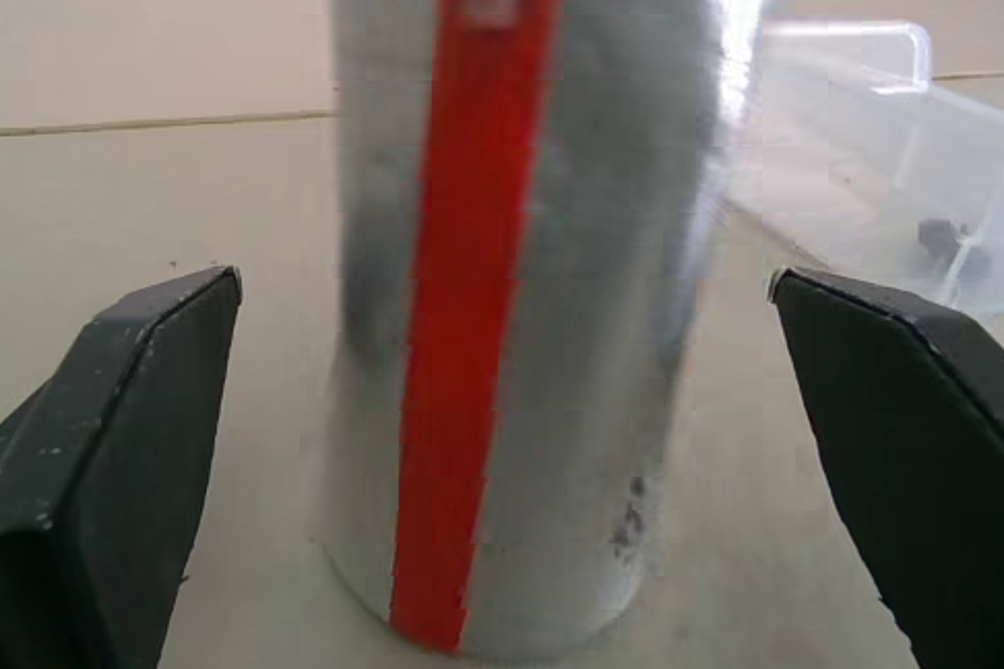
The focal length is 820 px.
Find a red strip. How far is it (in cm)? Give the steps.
Location: (467, 285)
Endpoints: (414, 280), (515, 290)
Size in the image = sqrt((515 - 414)^2 + (290 - 280)^2) = 101 px
True size ≈ 1.1 cm
Depth = focal length * true size / size in the image = 820 * 1.1 / 101 = 8.9 cm
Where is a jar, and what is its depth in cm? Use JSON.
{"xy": [595, 162], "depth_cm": 7.5}
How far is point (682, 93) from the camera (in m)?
0.074
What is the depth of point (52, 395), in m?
0.067
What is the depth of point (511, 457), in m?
0.094
